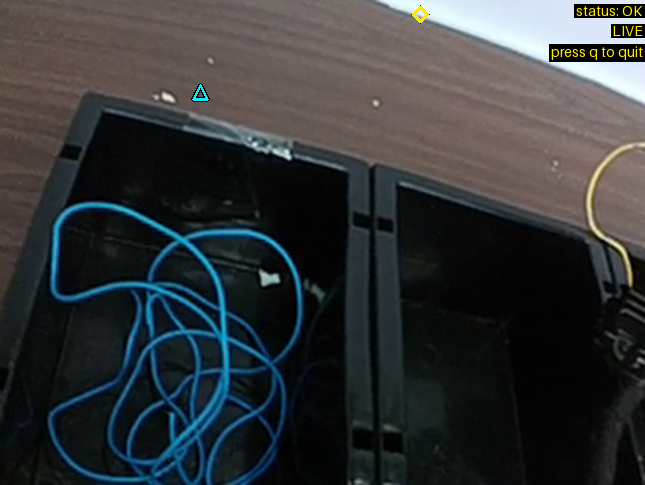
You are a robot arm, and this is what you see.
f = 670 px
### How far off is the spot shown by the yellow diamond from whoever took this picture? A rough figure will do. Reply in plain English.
The spot shown by the yellow diamond sits about 569 mm away.

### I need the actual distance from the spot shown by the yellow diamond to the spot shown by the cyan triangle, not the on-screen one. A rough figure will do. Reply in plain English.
Roughly 265 mm.

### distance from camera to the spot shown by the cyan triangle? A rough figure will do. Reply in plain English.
Roughly 388 mm.

